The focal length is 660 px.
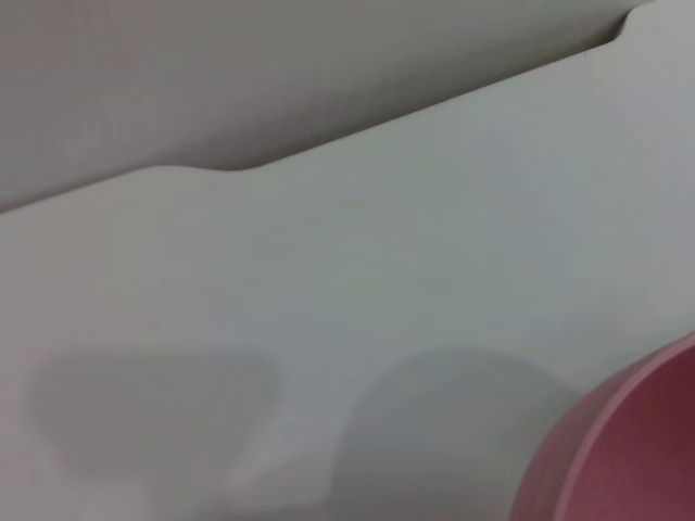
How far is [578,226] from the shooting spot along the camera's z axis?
381 millimetres

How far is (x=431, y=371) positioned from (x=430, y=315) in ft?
0.10

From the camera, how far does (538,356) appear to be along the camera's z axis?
331 mm

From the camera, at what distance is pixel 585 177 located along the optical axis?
40.4 centimetres

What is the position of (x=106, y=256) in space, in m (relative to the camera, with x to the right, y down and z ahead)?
(-0.115, -0.003, 0.327)

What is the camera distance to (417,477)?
0.948ft

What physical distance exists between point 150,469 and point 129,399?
0.107 feet

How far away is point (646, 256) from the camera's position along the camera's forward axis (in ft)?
1.24

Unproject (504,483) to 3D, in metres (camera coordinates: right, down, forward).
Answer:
(0.072, 0.097, 0.294)

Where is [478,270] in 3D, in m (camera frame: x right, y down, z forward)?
(0.074, 0.004, 0.354)

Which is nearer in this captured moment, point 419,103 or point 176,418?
point 176,418

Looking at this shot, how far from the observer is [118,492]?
27.0 centimetres

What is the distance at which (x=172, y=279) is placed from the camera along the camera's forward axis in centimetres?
32.5

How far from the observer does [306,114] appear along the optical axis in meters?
0.42

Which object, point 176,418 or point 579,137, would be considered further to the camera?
point 579,137

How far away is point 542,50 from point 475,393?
0.997ft

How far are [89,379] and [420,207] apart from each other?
0.19 meters

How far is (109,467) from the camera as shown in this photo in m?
0.28

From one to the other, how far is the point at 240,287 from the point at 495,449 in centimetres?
14.2

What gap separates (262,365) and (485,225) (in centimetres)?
15.1
